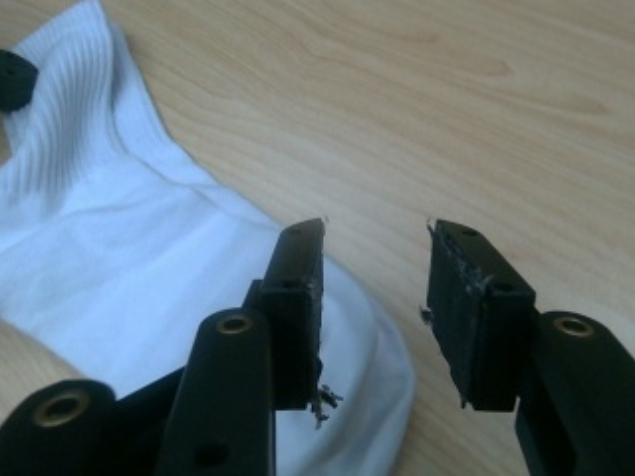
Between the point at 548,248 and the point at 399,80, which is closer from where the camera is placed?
the point at 548,248

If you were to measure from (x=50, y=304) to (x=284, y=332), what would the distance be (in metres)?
0.137

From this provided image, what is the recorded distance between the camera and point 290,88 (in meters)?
0.223

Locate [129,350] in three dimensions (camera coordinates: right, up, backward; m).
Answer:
(-0.071, -0.043, -0.166)

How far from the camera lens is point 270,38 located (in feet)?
0.786

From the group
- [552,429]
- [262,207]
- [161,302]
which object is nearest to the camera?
[552,429]

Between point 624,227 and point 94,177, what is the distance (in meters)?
0.234

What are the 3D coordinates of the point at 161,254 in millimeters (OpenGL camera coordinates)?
(-64, -7, -181)

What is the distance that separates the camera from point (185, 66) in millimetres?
235

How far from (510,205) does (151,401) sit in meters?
0.165

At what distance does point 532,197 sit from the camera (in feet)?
0.603

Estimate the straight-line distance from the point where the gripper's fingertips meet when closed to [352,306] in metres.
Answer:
0.046

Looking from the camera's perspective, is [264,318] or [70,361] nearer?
[264,318]

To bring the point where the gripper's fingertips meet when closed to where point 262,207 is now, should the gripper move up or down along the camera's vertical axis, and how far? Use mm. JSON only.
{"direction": "up", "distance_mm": 20}

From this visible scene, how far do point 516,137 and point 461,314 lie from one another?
148 mm

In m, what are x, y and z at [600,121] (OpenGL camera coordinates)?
(0.134, 0.055, -0.198)

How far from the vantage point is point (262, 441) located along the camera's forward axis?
4.9 centimetres

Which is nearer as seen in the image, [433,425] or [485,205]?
[433,425]

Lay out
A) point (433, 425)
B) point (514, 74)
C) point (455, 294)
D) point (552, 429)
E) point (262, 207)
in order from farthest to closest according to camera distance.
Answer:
point (514, 74), point (262, 207), point (433, 425), point (455, 294), point (552, 429)

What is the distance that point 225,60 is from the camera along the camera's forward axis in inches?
9.25

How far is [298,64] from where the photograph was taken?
229 millimetres

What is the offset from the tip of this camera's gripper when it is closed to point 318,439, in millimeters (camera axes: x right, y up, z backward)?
(-13, -57, -24)

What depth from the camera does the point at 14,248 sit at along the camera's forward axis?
176 mm

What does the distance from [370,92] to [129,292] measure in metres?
0.146

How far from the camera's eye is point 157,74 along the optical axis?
0.769ft

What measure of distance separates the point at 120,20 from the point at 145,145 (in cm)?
10.1

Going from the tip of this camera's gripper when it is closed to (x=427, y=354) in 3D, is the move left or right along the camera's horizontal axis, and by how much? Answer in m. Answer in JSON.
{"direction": "right", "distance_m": 0.028}
